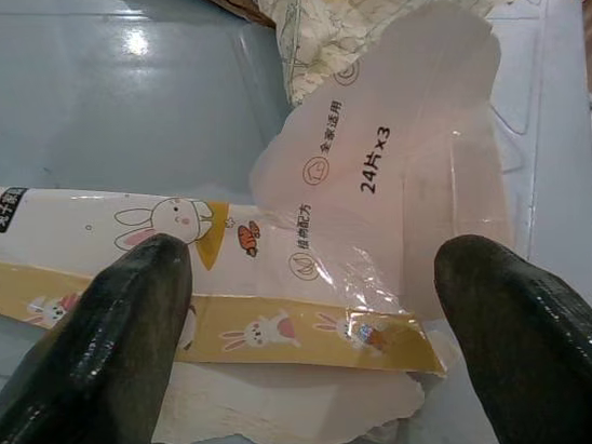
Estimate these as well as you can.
Q: From the camera, how far is the torn wrapper seen at (200,281)? No need to be exact.
A: ~4 in
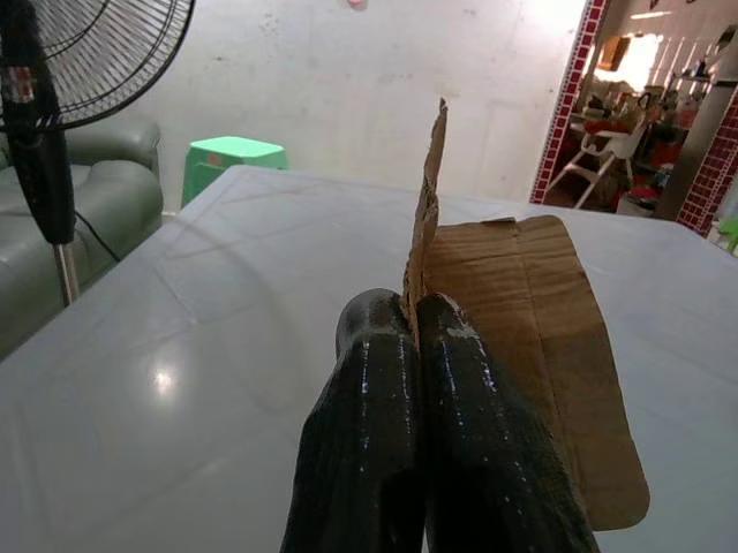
Q: From the camera, how far is the spot at (25,85)? No need to be exact.
A: ~22 in
